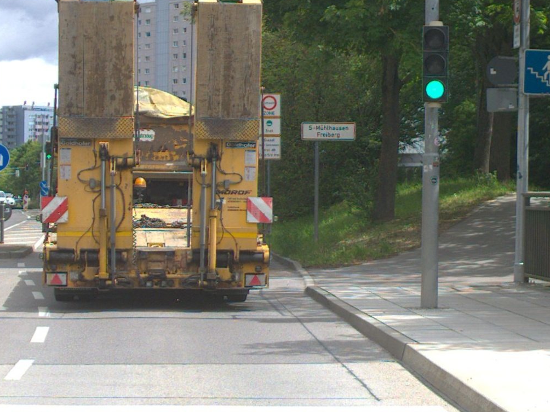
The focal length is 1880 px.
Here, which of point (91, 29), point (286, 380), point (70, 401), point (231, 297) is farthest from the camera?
point (231, 297)

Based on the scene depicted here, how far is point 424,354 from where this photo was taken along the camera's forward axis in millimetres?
15418

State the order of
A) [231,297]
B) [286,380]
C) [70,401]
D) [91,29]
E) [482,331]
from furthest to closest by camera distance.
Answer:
[231,297], [91,29], [482,331], [286,380], [70,401]

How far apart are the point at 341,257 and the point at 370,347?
50.5 ft

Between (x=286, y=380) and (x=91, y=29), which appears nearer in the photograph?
(x=286, y=380)

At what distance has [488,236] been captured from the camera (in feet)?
112

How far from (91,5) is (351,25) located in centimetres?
1451

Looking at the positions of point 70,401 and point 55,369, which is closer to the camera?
point 70,401

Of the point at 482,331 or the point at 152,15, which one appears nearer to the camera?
the point at 482,331

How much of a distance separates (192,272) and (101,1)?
312cm

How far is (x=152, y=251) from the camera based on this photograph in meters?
20.5

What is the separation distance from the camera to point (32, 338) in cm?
1767

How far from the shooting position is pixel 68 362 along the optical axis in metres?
15.6

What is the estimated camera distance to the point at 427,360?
15106 mm

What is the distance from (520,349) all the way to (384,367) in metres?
1.11

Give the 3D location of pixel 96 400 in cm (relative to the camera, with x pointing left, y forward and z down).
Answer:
(125, 1313, 135)

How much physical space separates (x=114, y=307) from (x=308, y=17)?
13517 millimetres

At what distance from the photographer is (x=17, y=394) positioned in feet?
43.8

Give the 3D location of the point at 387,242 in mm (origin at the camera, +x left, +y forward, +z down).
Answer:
(-2069, 34565, 668)

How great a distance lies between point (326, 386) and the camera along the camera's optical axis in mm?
14108

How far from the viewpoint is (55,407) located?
12.7 meters

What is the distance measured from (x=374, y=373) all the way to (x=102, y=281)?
607 centimetres

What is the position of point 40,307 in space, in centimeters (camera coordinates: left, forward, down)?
(272, 2165, 117)
